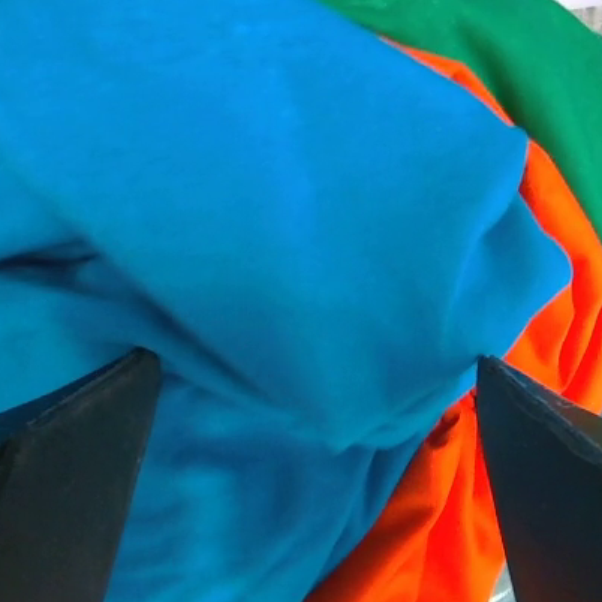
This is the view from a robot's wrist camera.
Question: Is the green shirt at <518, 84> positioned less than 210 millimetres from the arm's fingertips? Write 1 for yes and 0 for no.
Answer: 1

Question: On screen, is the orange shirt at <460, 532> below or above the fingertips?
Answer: below

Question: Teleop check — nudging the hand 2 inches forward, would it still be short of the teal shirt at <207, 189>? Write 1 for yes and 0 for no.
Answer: 0

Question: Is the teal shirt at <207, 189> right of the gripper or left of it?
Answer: left

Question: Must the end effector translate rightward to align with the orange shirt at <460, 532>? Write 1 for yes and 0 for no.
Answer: 1

